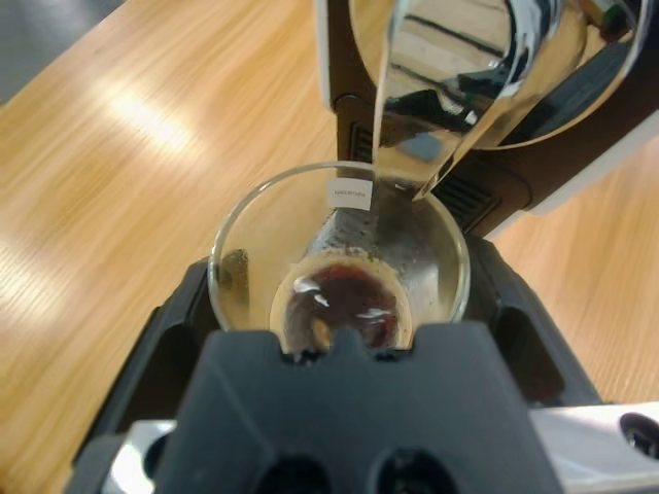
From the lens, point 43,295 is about 215 millimetres away.
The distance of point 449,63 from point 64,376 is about 272 millimetres.
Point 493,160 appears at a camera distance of 106 millimetres.
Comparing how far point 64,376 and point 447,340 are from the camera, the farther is point 64,376.
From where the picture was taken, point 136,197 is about 240 millimetres away.
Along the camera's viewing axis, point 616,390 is 208 millimetres out.
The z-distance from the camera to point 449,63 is 61 millimetres.
